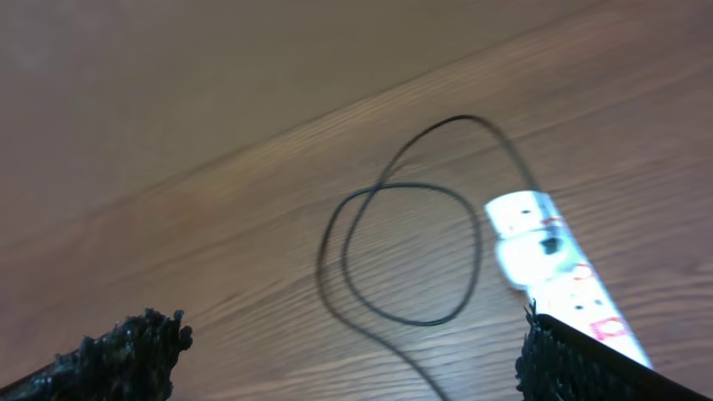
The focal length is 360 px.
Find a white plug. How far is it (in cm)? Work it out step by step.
Location: (555, 274)
Opposite edges: (537, 304), (594, 269)
Size in pixels = √((594 − 537)² + (304 − 269)²) = 67 px
Physical size ≈ 6.7 cm
Depth = focal length × physical size ÷ size in pixels = 360 × 6.7 ÷ 67 = 36.0 cm
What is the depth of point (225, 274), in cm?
53.0
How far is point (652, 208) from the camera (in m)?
0.379
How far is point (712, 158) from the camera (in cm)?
38.1
